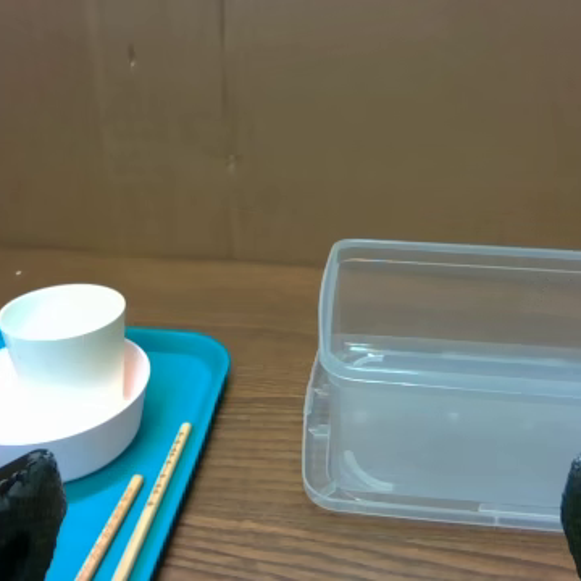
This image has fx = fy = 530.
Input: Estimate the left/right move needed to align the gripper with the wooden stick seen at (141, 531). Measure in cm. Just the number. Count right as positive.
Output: -9.4
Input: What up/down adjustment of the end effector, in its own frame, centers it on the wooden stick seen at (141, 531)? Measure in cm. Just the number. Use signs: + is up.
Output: -17.1
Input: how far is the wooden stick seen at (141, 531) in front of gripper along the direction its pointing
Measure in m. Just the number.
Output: 0.134
